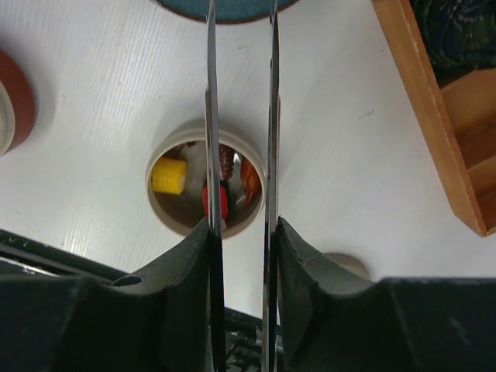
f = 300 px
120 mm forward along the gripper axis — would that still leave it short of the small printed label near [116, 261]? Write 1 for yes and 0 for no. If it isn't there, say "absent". absent
